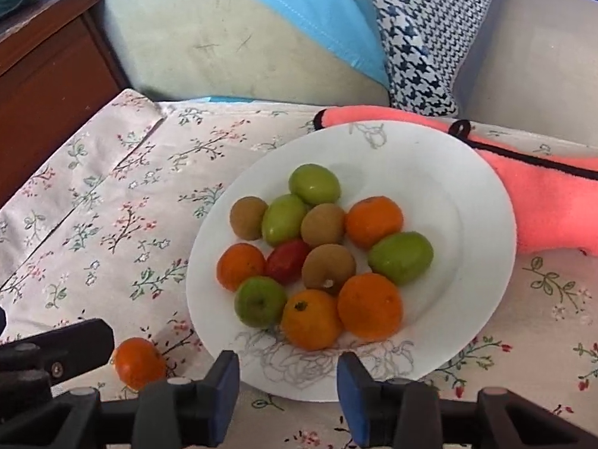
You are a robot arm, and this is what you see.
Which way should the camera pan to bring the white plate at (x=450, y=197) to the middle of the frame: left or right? Right
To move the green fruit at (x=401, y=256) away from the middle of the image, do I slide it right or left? Right
